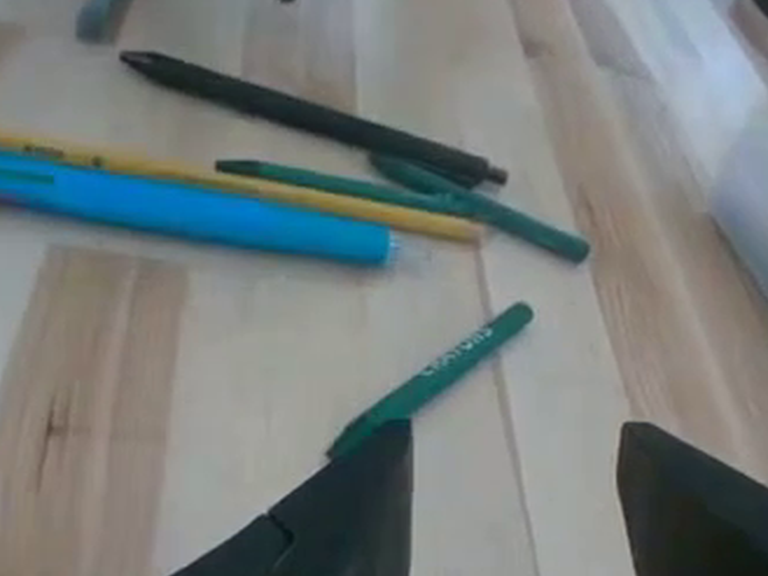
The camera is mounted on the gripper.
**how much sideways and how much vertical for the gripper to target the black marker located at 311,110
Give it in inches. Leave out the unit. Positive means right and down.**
-2.4, -1.2

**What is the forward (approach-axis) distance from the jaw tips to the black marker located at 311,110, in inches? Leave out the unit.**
7.6

